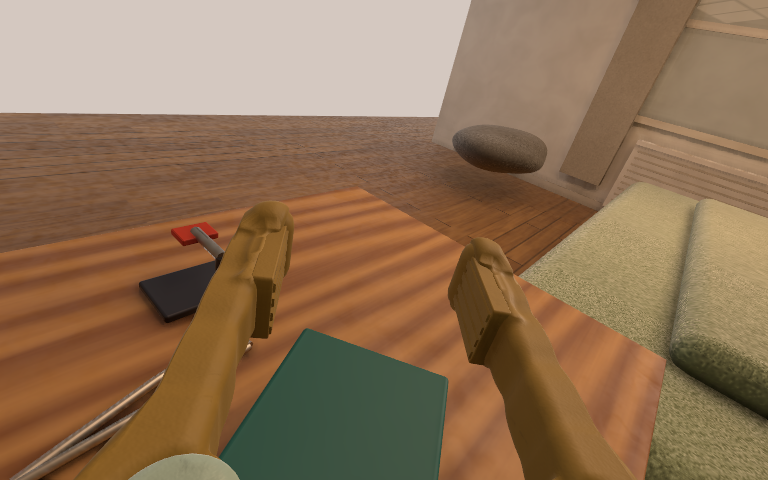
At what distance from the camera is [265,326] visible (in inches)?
3.99

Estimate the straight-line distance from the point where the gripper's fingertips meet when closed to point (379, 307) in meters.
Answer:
0.335

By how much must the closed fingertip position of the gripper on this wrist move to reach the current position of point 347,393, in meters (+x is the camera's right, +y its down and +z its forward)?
(-0.022, 0.097, 0.111)

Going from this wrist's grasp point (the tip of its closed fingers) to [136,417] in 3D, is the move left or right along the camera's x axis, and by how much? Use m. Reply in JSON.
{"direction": "left", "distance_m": 0.036}

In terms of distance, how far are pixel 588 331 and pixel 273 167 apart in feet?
8.869

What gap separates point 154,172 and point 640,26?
4.014 m

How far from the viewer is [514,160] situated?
2.804 m

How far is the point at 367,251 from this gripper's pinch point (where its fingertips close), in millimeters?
439

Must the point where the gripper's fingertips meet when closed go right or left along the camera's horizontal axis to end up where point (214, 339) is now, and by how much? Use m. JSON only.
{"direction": "left", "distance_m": 0.032}

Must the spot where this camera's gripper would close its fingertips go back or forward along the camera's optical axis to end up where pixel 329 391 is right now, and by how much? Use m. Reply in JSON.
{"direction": "forward", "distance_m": 0.109}

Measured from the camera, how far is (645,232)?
145.0 cm

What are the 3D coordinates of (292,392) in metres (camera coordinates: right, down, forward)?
(-0.059, 0.099, 0.238)

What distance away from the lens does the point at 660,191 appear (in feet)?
7.280

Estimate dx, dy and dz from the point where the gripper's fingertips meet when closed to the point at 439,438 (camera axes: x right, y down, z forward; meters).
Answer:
(0.038, 0.120, 0.097)

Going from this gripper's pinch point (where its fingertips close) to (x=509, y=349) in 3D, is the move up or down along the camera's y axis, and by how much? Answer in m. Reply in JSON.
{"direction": "down", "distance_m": 0.023}

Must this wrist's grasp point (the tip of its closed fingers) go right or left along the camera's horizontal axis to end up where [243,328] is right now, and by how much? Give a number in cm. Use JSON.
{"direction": "left", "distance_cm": 3.0}

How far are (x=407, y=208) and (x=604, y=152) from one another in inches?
86.59

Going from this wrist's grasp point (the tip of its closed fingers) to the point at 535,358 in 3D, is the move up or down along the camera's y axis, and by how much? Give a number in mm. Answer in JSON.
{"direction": "down", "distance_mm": 24}

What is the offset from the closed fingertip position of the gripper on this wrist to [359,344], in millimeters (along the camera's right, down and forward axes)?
(-24, 108, 264)

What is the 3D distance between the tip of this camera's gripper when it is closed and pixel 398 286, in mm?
380
